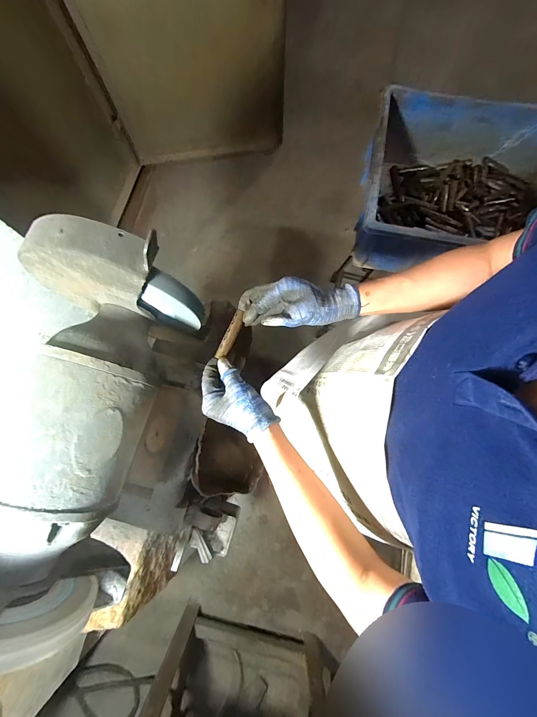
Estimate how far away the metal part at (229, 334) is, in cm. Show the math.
Edge pixels: (242, 311), (219, 359)
Actual size ~ 7.7 cm
Apparent size = sqrt((242 - 219)**2 + (359 - 311)**2) = 53 px
Focal length ~ 280 px
Depth = focal length * actual size / apparent size = 280 * 7.7 / 53 = 40.7 cm
